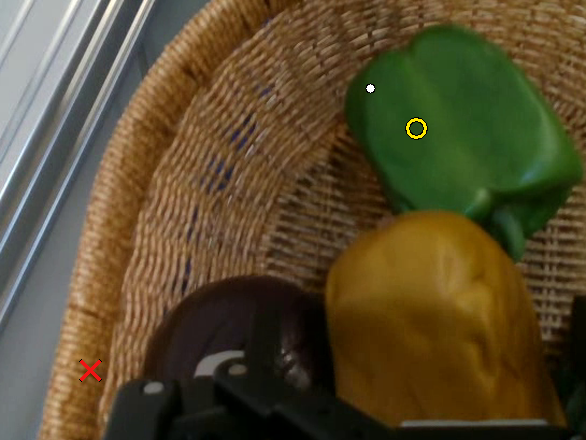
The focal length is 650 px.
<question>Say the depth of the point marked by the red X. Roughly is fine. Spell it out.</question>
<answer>twenty-three centimetres</answer>
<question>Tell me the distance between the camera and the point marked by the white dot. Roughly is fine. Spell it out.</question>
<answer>twenty-four centimetres</answer>
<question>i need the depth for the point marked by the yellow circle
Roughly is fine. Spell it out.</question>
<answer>twenty-three centimetres</answer>
